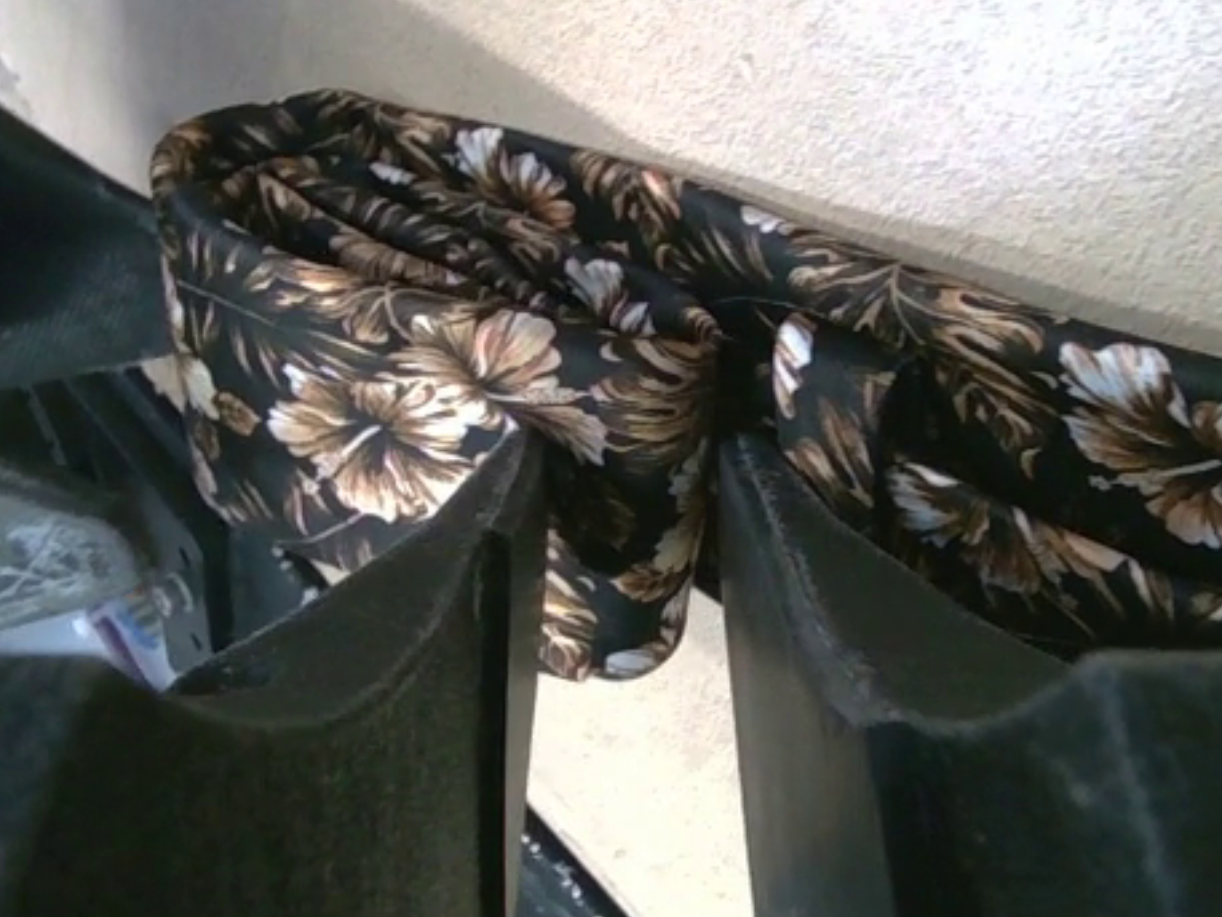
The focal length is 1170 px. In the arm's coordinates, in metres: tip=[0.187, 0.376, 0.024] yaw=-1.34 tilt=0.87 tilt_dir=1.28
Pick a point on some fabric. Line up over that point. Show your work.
Fabric: at (455, 282)
Going straight down, the gripper lands at: (710, 412)
Gap right in the picture ≈ -0.023 m
Gap up in the picture ≈ 0.020 m
Picture right, in the arm's axes = (cos(yaw), sin(yaw)) = (cos(-1.34), sin(-1.34)) = (0.229, -0.973)
Picture up, in the arm's axes = (-sin(yaw), cos(yaw)) = (0.973, 0.229)
Move = gap right * picture right + gap up * picture up = -0.023 * (0.229, -0.973) + 0.020 * (0.973, 0.229) = (0.014, 0.027) m
New position = tip + move = (0.187, 0.376) + (0.014, 0.027) = (0.201, 0.403) m
Distance to move = sqrt(0.014^2 + 0.027^2) = 0.030 m
Lined up before the move (within 0.02 m)? 0.030 >= 0.02, so no
